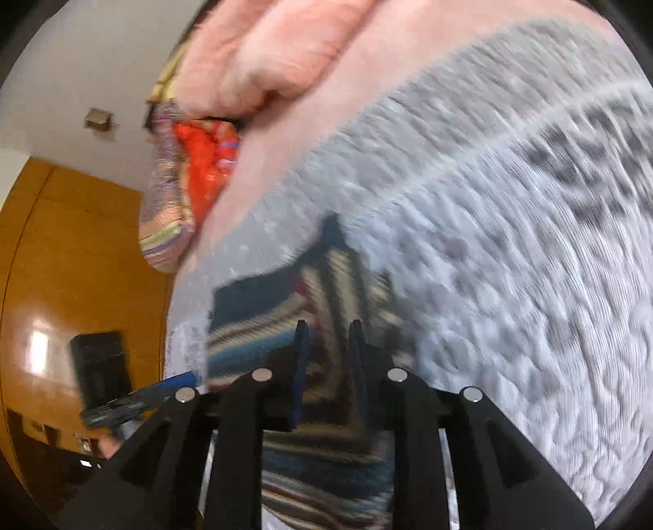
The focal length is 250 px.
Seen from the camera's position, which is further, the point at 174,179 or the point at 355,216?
the point at 174,179

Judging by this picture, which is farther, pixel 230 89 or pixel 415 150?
pixel 230 89

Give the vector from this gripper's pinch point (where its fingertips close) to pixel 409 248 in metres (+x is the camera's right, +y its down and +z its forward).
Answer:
(0.057, -0.051, 0.042)

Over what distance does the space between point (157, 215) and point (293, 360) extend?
2.480 ft

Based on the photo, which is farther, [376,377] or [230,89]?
[230,89]

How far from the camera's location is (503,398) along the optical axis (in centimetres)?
9.6

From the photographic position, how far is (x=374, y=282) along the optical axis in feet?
0.606

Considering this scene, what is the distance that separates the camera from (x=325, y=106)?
1.152ft

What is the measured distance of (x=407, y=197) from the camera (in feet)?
0.610

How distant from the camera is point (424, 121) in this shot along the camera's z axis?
19.0 cm

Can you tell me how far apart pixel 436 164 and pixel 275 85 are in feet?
1.412

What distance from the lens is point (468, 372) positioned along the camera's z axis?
11.6 cm

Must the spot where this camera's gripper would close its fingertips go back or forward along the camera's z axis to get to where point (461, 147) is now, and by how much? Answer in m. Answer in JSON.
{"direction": "forward", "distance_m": 0.027}

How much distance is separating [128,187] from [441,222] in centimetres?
276.4

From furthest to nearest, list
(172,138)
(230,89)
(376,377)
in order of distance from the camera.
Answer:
1. (172,138)
2. (230,89)
3. (376,377)

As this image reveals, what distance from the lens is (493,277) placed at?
122 mm

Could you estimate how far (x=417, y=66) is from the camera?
0.214 m

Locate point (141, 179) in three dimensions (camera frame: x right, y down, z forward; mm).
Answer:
(-1745, -834, 1764)

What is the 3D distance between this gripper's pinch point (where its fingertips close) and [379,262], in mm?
81

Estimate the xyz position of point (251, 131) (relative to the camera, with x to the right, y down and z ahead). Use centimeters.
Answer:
(-24.0, -43.1, 67.5)

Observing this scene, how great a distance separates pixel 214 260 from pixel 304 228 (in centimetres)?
35.3

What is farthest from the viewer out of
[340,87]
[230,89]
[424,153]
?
[230,89]

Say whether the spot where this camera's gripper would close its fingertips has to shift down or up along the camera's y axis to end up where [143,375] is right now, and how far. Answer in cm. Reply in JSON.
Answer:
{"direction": "down", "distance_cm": 82.6}

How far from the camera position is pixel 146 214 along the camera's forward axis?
0.659m

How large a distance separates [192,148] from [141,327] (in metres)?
1.718

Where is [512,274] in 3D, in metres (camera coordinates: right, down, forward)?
(0.104, 0.003, 0.113)

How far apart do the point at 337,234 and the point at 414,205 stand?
0.079 metres
